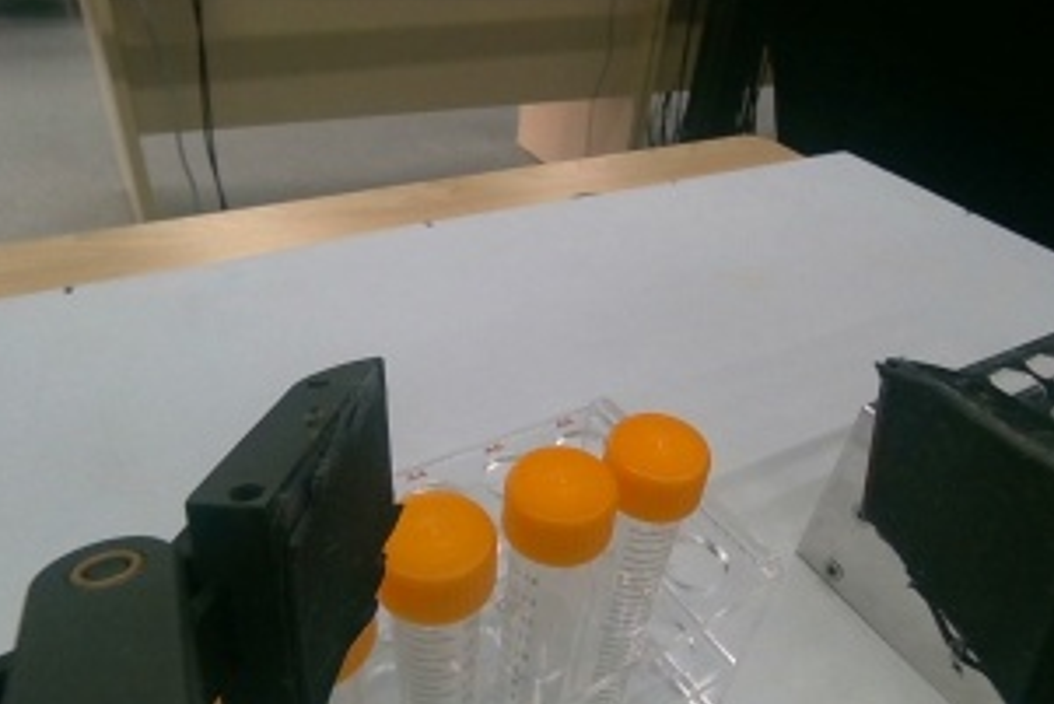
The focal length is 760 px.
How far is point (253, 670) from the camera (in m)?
0.073
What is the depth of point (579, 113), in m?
2.016
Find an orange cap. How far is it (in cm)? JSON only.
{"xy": [562, 485], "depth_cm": 13.6}
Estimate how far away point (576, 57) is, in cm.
169.9
